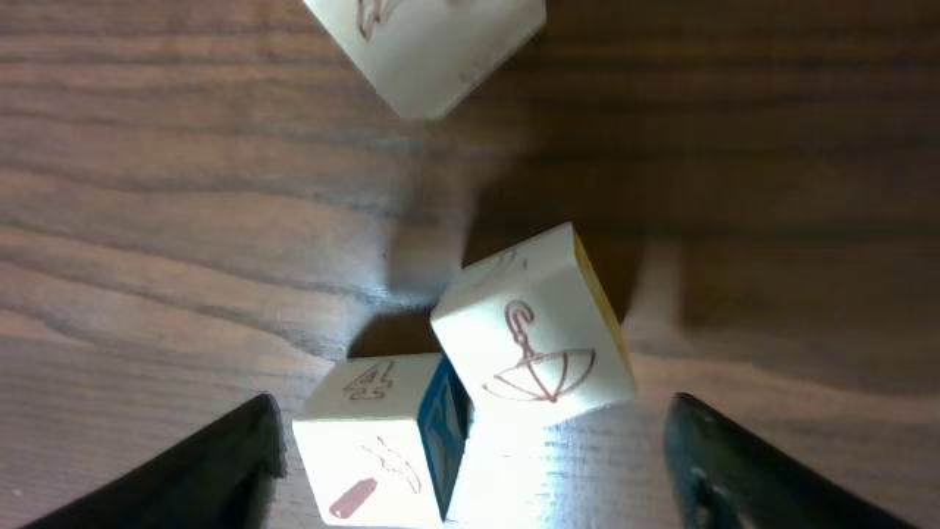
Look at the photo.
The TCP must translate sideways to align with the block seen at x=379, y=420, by 2 cm to the left.
